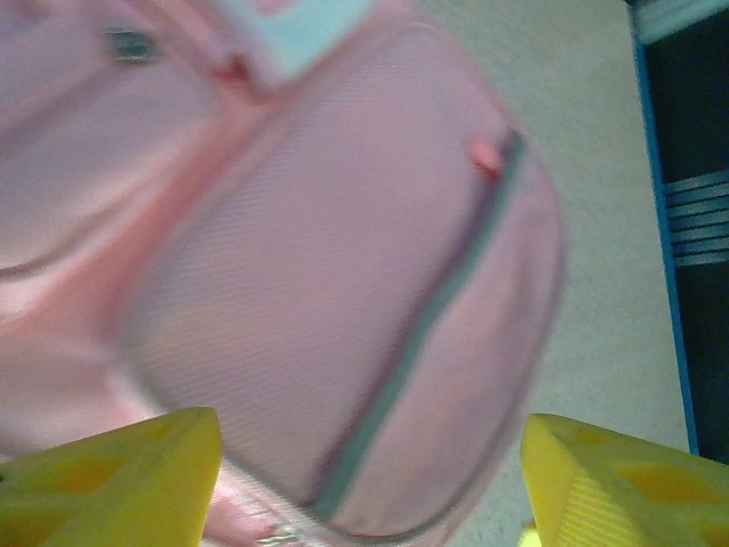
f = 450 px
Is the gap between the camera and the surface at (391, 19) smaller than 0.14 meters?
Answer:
no
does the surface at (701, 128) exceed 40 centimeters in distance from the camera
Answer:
yes
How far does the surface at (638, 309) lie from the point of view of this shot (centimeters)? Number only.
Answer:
55.3
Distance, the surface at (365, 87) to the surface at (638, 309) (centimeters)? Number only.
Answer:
51.0
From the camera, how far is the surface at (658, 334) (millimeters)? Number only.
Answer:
580
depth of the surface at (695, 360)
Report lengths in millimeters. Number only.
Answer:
630
